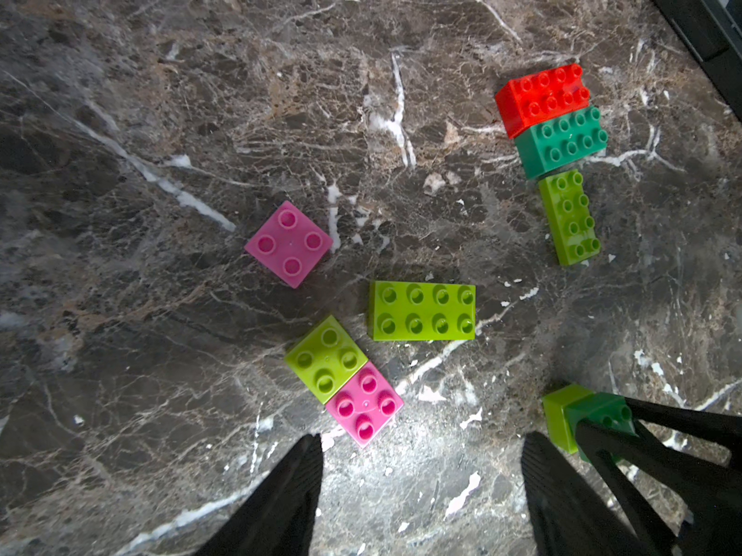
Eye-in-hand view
How long is the lime green lego brick at pixel (571, 223) from one end to the other?
Answer: Tip to tip, the lime green lego brick at pixel (571, 223) measures about 2.5 inches.
distance camera the lime green lego brick at pixel (571, 223)
Answer: Judging by eye, the lime green lego brick at pixel (571, 223) is 9.0 inches from the camera.
How far off is the pink brick at pixel (290, 244) from whoever took this picture?
Answer: The distance between the camera and the pink brick at pixel (290, 244) comes out to 6.4 inches.
What's your best estimate of how long the green toy block at pixel (413, 309) is?
Answer: Physically, the green toy block at pixel (413, 309) is about 2.6 inches in length.
